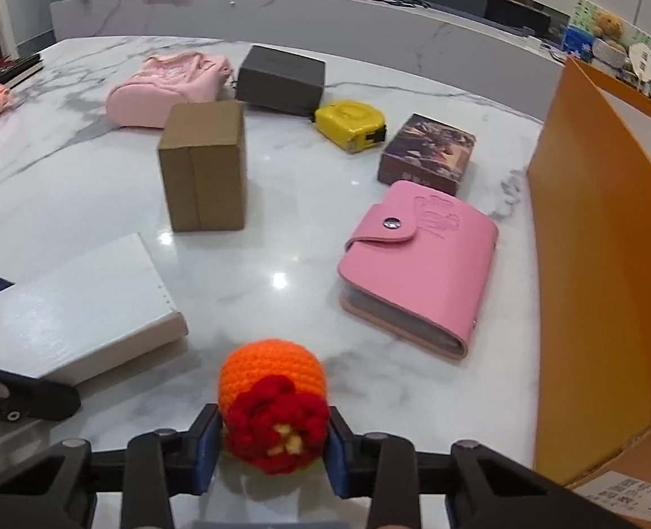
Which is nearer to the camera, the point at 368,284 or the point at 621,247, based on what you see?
the point at 621,247

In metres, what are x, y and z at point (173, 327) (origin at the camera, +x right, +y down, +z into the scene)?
(-0.062, 0.025, 0.164)

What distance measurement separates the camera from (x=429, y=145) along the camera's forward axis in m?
0.295

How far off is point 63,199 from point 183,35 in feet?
6.121

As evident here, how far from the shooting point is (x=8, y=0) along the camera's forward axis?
1574mm

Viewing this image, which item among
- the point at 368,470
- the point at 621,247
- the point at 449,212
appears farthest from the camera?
the point at 449,212

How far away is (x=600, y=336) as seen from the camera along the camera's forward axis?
0.471 feet

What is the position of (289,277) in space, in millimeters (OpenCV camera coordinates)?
(-19, 7, 221)

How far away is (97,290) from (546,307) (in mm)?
230

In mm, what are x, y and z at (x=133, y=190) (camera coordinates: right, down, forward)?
(-129, -53, 263)

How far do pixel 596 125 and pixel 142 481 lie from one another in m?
0.260

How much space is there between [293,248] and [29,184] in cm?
21.8

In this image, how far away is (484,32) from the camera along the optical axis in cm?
133.0

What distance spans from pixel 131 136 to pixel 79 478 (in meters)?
0.315

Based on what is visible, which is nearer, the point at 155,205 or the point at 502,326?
the point at 502,326

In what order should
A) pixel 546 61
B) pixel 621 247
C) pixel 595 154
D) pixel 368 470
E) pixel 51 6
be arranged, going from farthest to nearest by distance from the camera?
pixel 51 6
pixel 546 61
pixel 595 154
pixel 621 247
pixel 368 470

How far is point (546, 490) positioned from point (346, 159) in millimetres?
276

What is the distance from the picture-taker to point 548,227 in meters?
0.249

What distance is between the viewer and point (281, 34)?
1583 mm

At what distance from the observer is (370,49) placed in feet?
4.962

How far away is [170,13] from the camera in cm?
164.0

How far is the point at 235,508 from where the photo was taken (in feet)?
0.445

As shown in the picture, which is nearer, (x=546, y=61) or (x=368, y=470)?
(x=368, y=470)
